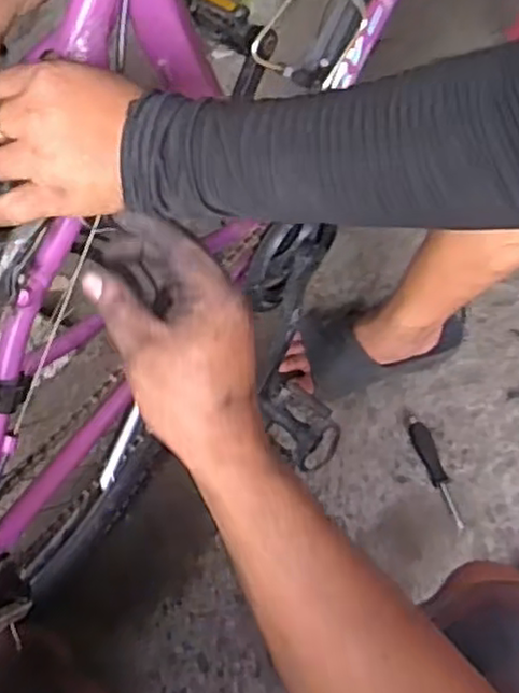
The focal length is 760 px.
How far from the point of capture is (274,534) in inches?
16.53

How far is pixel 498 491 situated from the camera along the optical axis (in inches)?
40.39

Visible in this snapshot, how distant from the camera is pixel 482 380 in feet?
3.604

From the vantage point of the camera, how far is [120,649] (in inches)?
35.47

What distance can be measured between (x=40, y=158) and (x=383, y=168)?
179 mm

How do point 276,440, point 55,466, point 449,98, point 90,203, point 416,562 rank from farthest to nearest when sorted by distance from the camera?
1. point 416,562
2. point 276,440
3. point 55,466
4. point 90,203
5. point 449,98

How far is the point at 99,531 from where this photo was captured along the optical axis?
90.5 centimetres

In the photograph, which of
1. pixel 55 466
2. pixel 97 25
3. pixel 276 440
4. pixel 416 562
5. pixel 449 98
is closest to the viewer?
pixel 449 98

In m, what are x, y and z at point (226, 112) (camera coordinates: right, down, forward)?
(-0.017, -0.120, 0.385)

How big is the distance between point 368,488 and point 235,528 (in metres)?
0.610

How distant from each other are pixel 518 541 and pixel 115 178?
0.776 metres

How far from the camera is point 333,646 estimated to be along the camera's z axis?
418 mm

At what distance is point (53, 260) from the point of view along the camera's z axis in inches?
19.81

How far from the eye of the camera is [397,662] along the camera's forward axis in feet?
1.353

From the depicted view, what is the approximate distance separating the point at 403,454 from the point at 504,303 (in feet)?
0.981

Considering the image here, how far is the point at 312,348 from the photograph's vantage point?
1047 millimetres

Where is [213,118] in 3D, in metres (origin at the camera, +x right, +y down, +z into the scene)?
(-0.024, -0.117, 0.385)

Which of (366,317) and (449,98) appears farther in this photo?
(366,317)

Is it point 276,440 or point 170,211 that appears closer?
point 170,211

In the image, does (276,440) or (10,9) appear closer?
(10,9)

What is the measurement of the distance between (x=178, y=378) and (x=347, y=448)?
65.5cm

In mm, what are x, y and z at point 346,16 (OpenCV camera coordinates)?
(80, -309, 707)

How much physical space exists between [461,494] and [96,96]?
770 millimetres
